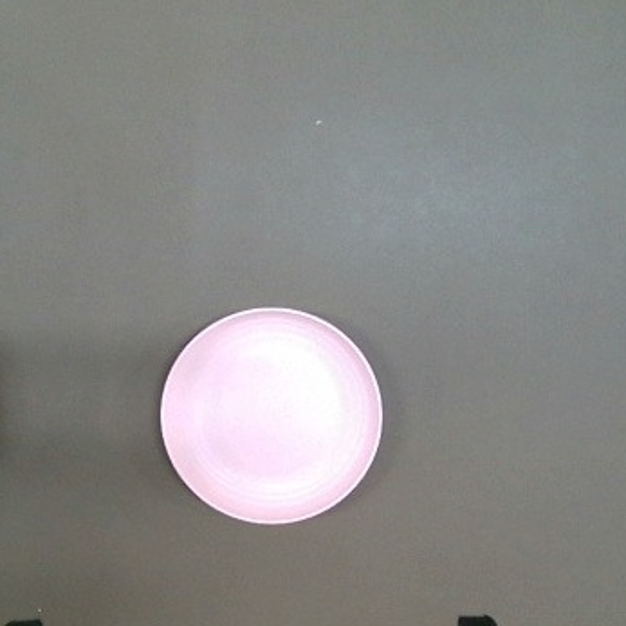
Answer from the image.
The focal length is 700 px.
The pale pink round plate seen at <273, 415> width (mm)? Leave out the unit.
200
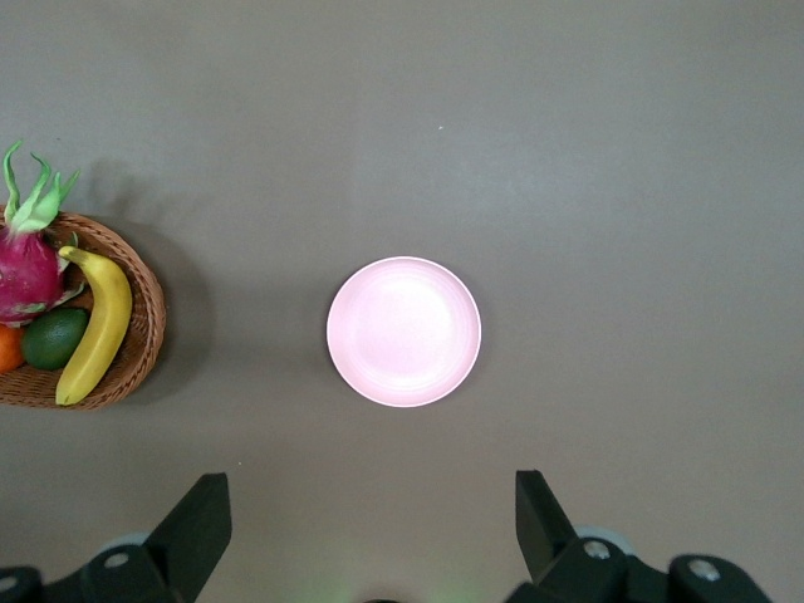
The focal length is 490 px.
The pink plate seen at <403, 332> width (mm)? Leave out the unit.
198
